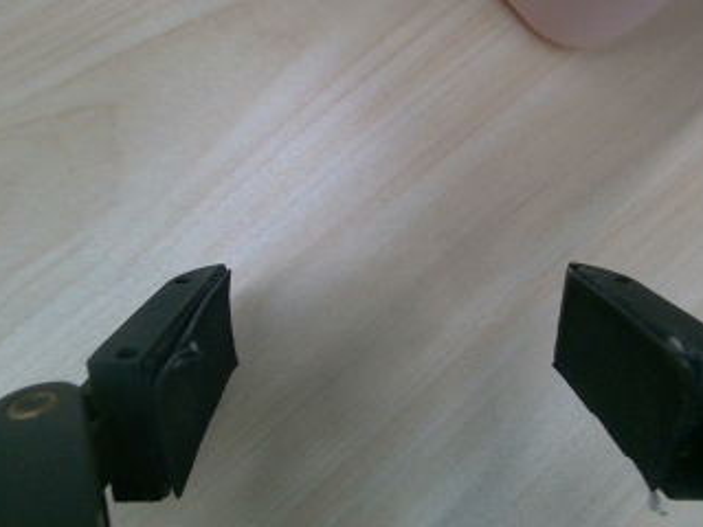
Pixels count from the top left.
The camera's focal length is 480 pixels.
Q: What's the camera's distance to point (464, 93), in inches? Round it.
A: That's 5 inches.
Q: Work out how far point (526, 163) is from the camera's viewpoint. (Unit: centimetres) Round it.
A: Somewhere near 14 centimetres.
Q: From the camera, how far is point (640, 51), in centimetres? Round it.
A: I'd say 15 centimetres.
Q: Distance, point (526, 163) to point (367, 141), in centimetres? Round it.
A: Just about 5 centimetres.
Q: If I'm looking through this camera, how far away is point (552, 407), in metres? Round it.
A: Roughly 0.13 metres.
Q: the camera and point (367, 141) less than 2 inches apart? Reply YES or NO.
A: NO
